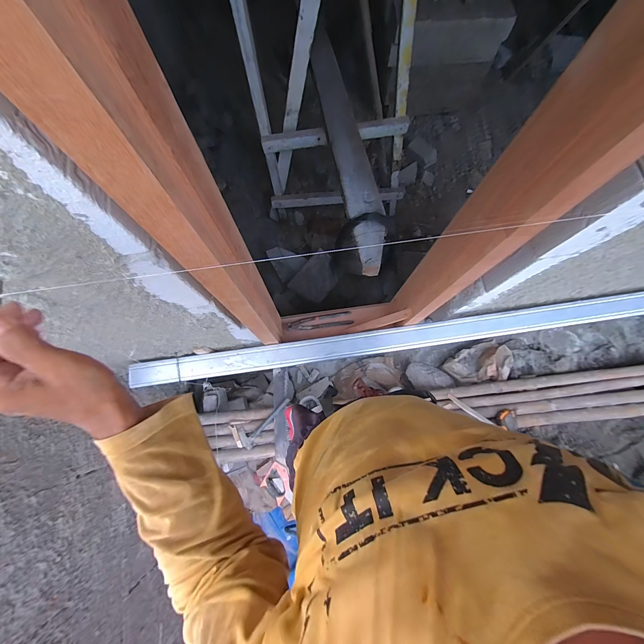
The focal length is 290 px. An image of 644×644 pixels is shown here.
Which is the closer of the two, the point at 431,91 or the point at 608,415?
the point at 608,415

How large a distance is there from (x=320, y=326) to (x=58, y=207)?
2.462 feet

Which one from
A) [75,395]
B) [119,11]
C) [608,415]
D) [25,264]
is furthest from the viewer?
[608,415]

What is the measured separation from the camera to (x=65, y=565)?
720 millimetres

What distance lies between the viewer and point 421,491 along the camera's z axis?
21.4cm

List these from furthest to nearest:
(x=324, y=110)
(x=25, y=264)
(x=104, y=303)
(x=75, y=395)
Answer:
(x=324, y=110) → (x=104, y=303) → (x=25, y=264) → (x=75, y=395)

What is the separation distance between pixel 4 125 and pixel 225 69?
210.5 centimetres

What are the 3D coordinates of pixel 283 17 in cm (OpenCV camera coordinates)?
(-24.4, -191.2, 180.6)

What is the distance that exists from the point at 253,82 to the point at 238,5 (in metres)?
0.193

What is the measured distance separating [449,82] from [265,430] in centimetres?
212.0

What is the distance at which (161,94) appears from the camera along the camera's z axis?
23.1 cm

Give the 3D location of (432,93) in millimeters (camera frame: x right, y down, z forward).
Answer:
(659, -1362, 1716)

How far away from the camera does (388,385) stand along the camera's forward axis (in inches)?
57.67

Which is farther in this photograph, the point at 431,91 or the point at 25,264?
the point at 431,91

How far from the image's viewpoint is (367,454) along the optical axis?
0.932ft

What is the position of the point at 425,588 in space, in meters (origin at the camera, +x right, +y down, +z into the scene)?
(0.059, 0.152, 0.163)

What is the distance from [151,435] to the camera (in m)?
0.273

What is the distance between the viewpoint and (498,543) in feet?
0.559

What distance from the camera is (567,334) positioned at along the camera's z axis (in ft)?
4.677

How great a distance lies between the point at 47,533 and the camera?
684 mm

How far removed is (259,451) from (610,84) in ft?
4.428

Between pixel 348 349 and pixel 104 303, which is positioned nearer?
pixel 104 303

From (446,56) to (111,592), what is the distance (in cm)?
265.6
